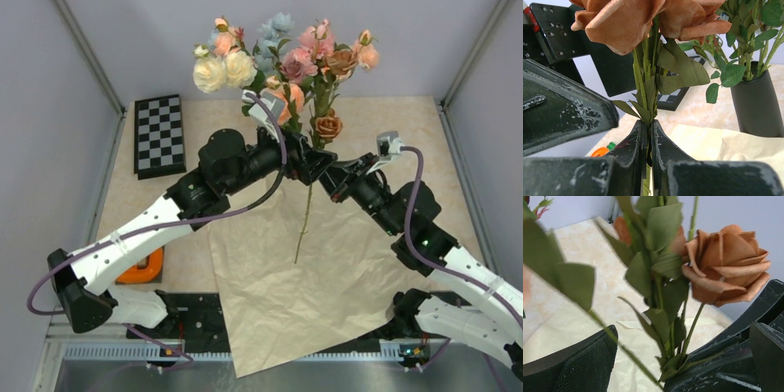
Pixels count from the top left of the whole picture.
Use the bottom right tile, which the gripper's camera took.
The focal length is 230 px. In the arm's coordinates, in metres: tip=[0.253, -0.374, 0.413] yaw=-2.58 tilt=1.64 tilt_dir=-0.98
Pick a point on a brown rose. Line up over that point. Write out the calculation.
Brown rose: pixel (725, 259)
Where the gripper would land: (686, 328)
Gap right in the image ~ -0.004 m
Gap up in the image ~ -0.002 m
Image right, in the arm's axes = (cos(yaw), sin(yaw)) = (cos(-2.58), sin(-2.58)) = (-0.846, -0.533)
Image up, in the arm's axes = (-sin(yaw), cos(yaw)) = (0.533, -0.846)
Move = gap right * image right + gap up * image up = -0.004 * (-0.846, -0.533) + (-0.002) * (0.533, -0.846) = (0.002, 0.004) m
Goal = tip + move = (0.253, -0.374) + (0.002, 0.004) = (0.255, -0.370) m
Length of the move = sqrt(0.002**2 + 0.004**2) = 0.004 m
Already lined up (within 0.02 m)? 0.004 < 0.02, so yes
